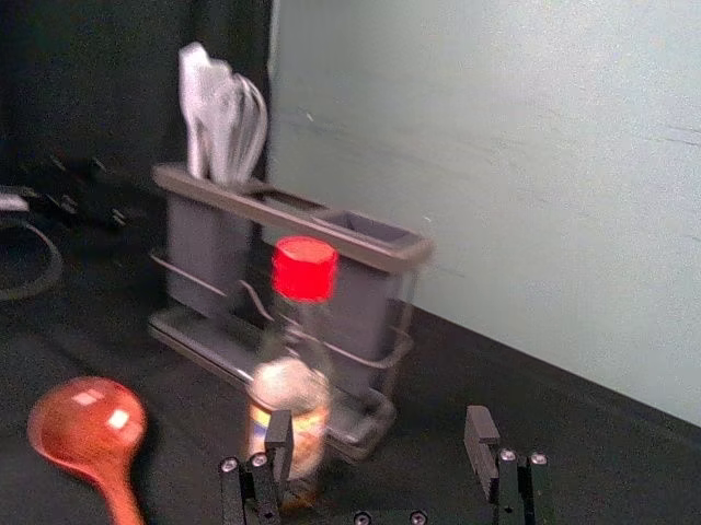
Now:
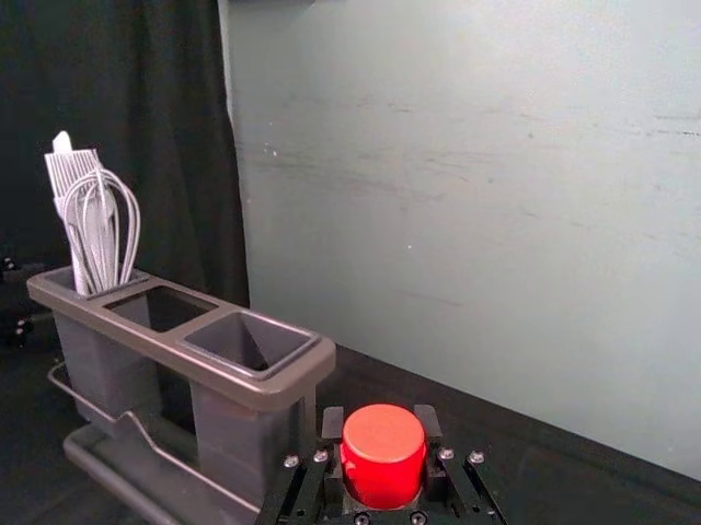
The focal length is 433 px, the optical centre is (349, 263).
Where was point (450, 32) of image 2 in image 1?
[497, 26]
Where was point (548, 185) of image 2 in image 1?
[563, 175]
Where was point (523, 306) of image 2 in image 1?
[523, 282]
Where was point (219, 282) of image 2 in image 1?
hidden
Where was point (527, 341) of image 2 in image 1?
[522, 315]
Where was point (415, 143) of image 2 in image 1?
[448, 124]
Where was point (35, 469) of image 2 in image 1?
[127, 339]
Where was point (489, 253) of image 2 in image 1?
[500, 231]
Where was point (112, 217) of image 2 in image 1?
[235, 126]
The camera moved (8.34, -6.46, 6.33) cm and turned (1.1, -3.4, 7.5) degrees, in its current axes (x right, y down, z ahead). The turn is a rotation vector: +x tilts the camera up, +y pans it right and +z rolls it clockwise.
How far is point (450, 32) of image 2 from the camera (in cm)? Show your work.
Same point in image 1: (497, 26)
Lens distortion: small
Without the rotation = (497, 26) rotated by (-1.1, 3.4, -7.5) degrees = (492, 13)
Shift in x = 492 - 450 = 42 px
Pixels from centre = 492 - 349 = 143 px
Depth = (focal length * move right - pixels from centre * move ahead) / shift = (433 * 8.34 - 143 * 6.33) / 42 = (3611.22 - 905.19) / 42 = 2706.03 / 42 = 64.4 cm
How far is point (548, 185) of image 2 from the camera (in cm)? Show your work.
Same point in image 1: (563, 175)
Lens distortion: small
Without the rotation = (563, 175) rotated by (-1.1, 3.4, -7.5) degrees = (582, 151)
Shift in x = 582 - 548 = 34 px
Pixels from centre = 582 - 349 = 233 px
Depth = (focal length * move right - pixels from centre * move ahead) / shift = (433 * 8.34 - 233 * 6.33) / 34 = (3611.22 - 1474.89) / 34 = 2136.33 / 34 = 62.8 cm
